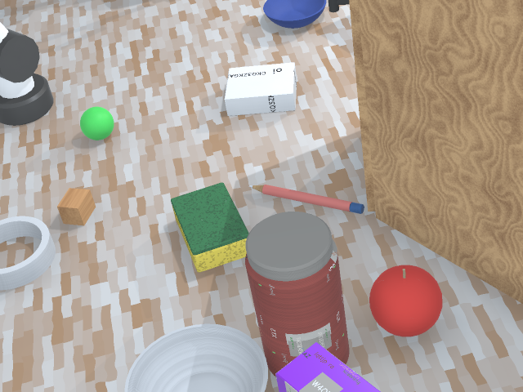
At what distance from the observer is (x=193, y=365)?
0.86 meters

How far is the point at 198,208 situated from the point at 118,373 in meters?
0.21

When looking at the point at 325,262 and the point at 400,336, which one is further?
the point at 400,336

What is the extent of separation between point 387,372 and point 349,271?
0.444 ft

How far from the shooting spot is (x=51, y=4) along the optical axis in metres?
1.49

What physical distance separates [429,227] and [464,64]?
0.708 ft

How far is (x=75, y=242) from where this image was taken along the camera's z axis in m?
1.03

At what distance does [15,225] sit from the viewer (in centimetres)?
104.0

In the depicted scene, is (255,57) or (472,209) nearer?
(472,209)

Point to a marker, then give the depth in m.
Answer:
(310, 198), 1.016 m

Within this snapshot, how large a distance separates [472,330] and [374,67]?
26.2cm

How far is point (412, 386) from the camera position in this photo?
2.679 feet

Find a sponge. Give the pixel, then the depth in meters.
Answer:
(211, 226), 0.970 meters

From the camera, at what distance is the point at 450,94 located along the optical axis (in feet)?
2.60

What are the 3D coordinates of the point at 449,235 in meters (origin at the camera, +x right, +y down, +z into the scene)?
(0.185, 0.039, 0.904)

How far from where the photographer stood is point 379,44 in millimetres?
831

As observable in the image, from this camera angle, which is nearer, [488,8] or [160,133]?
[488,8]

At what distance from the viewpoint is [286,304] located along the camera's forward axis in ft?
2.48

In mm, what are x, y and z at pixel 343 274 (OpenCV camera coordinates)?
(84, 80, 933)
